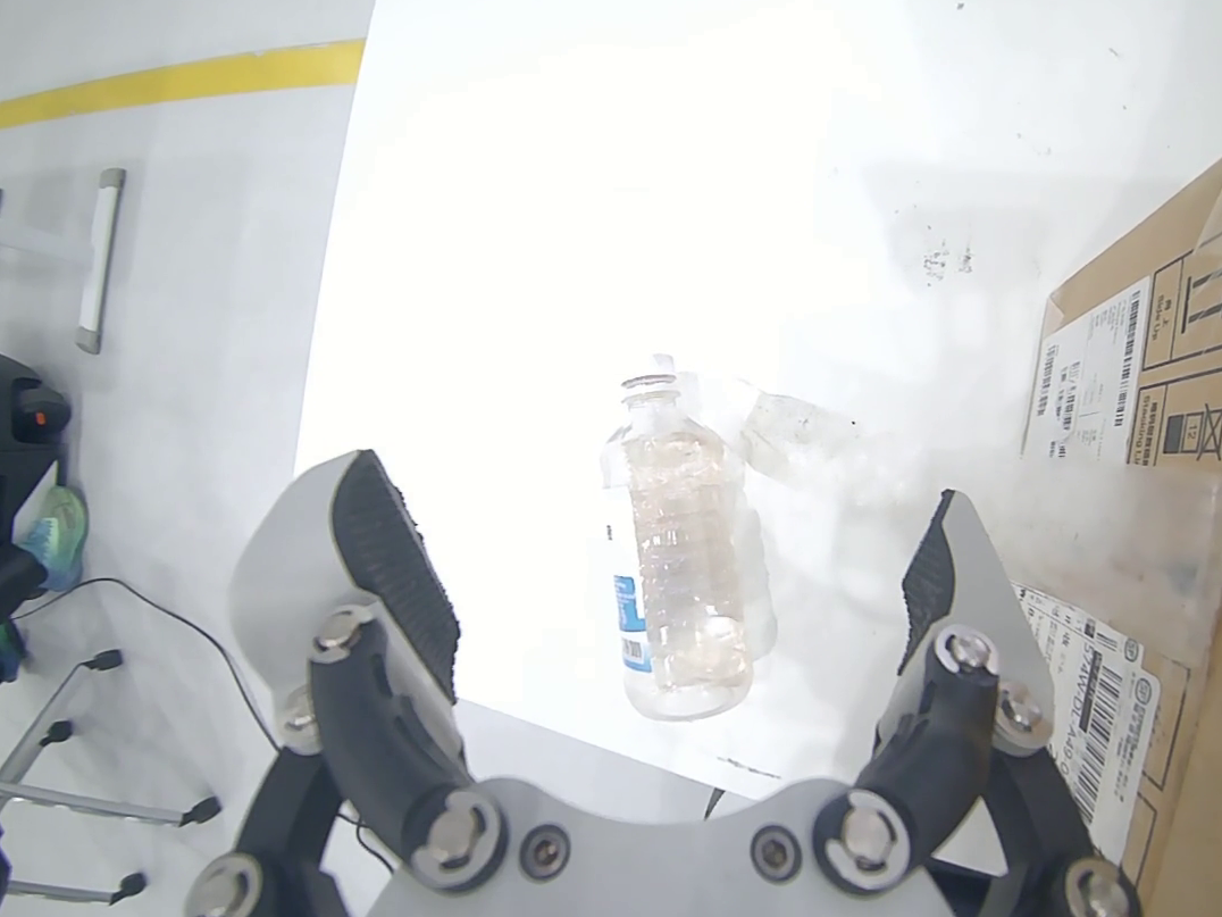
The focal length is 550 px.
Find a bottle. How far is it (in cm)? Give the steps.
Position in the image: (668, 470)
Edge pixels: (662, 355), (687, 718)
Size in pixels = √((687 − 662)² + (718 − 355)²) = 364 px
True size ≈ 19.7 cm
Distance from the camera = focal length × true size ÷ size in pixels = 550 × 19.7 ÷ 364 = 29.8 cm
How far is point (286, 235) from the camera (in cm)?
113.9
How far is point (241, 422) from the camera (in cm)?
116.9
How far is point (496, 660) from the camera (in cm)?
35.3
